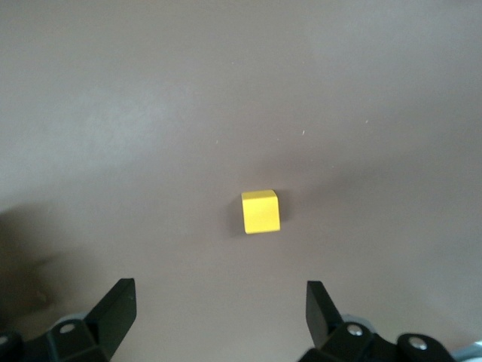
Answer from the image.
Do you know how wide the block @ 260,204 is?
That'd be about 48 millimeters.
